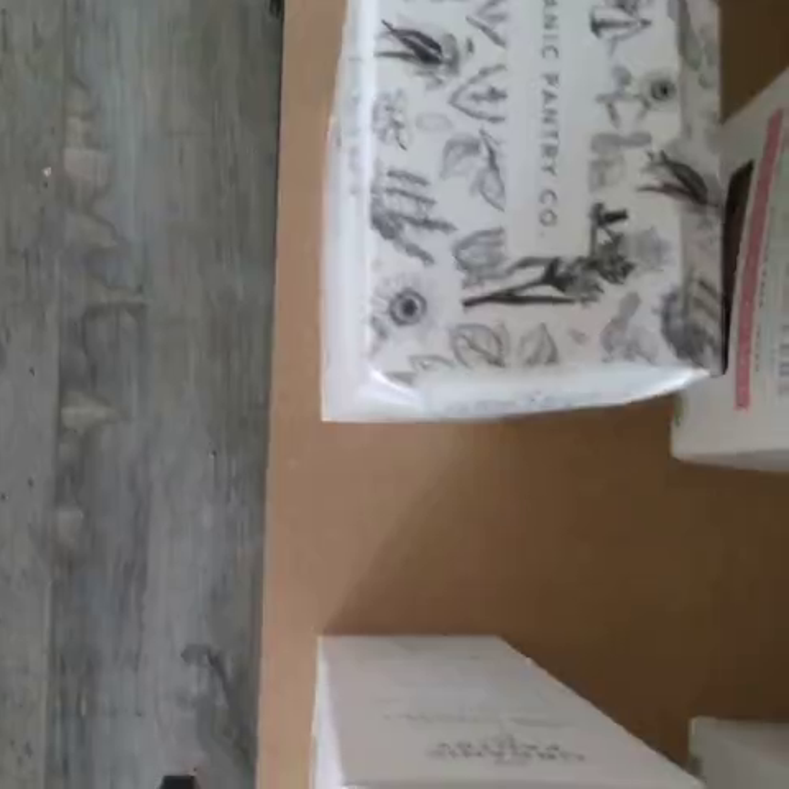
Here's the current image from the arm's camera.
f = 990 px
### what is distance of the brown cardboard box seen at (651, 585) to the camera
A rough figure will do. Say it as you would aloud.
thirty-five centimetres

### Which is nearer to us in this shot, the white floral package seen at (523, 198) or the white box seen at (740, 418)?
the white floral package

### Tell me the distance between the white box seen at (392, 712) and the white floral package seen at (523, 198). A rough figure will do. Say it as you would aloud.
twelve centimetres

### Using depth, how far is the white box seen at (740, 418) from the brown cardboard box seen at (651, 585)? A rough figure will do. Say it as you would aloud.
eight centimetres

